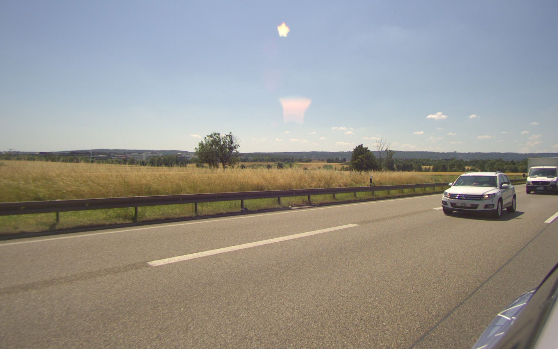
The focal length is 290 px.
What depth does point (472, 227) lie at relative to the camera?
8188 millimetres

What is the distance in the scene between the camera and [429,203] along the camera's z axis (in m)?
14.5

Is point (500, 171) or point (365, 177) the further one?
point (365, 177)

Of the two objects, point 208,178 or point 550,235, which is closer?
point 550,235

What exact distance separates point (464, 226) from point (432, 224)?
2.64 ft

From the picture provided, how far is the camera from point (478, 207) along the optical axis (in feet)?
33.2

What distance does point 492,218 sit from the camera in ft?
32.2

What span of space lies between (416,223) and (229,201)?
7.31 metres

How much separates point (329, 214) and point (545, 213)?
27.3ft

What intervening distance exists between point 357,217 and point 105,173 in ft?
34.2

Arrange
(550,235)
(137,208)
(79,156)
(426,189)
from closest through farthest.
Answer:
1. (550,235)
2. (137,208)
3. (79,156)
4. (426,189)

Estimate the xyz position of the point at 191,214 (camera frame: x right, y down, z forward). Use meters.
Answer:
(-2.84, 1.41, 9.73)

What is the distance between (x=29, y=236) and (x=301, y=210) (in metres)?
8.56

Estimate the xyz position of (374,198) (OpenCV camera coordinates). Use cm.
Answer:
(582, 156, 1688)

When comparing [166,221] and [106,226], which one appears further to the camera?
[166,221]

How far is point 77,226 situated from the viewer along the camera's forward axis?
763cm

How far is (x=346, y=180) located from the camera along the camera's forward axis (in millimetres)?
21601

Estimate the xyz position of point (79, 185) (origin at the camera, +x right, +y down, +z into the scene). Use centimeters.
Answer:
(-786, 56, 1160)

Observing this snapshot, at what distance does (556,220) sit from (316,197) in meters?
8.94

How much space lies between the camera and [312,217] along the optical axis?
10.0 m

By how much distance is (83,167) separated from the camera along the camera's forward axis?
12034mm

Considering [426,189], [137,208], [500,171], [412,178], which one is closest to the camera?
[137,208]

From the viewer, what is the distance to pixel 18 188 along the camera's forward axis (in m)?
9.93
